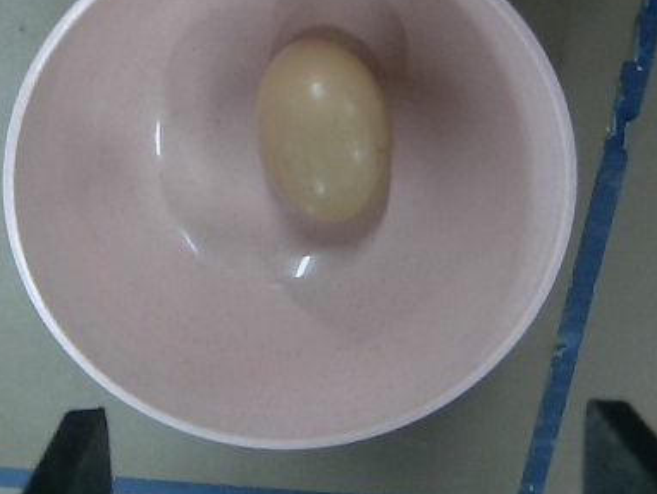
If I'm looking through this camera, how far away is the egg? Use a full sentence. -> From where the picture was taken, the egg is about 8.9 in away.
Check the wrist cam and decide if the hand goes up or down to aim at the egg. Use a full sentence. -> In the camera picture, the jaws need to travel toward the egg by going up.
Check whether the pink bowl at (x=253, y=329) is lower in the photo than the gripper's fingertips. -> No.
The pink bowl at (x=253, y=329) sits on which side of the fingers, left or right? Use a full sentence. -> To reach the pink bowl, the hand has to go left.
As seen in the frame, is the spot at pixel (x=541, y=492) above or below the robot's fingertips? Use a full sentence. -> The spot at pixel (x=541, y=492) appears below the robot's fingertips in the frame.
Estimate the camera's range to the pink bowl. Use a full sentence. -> Relative to the camera, the pink bowl sits at a depth of 9.9 in.
